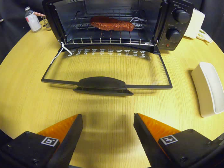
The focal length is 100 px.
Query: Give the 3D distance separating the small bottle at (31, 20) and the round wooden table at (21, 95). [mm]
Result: 407 mm
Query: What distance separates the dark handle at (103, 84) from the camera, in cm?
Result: 18.3 cm
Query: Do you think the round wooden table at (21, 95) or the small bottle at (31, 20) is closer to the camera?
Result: the round wooden table
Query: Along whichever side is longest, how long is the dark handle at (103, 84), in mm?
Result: 90 mm
